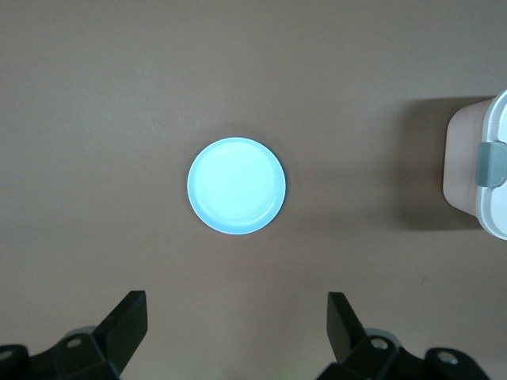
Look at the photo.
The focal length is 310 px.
Input: Grasp planning: width of the light blue plate, in inches? Digits only.
Output: 7.4
